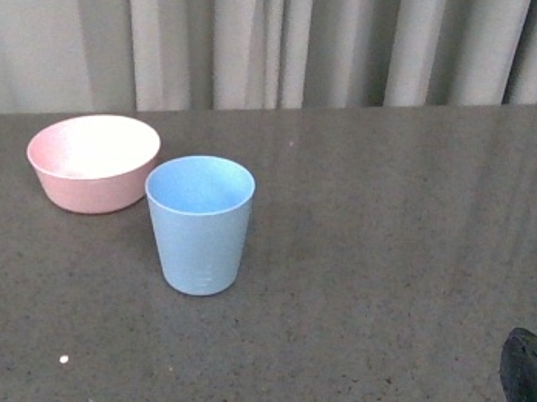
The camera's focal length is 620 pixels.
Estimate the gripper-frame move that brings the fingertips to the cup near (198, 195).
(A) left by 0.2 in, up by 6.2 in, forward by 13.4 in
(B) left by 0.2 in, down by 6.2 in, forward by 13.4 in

B

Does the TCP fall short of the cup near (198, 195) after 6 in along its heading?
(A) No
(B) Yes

B

